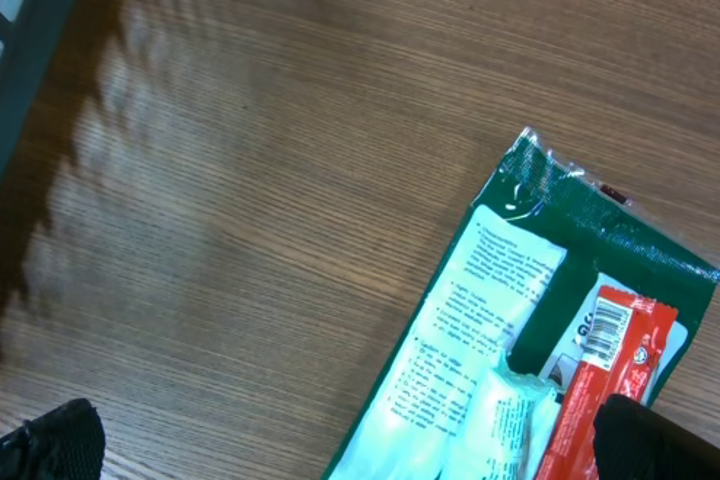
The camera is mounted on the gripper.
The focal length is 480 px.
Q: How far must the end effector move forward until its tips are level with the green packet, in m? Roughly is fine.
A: 0.15 meters
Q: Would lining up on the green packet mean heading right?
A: Yep
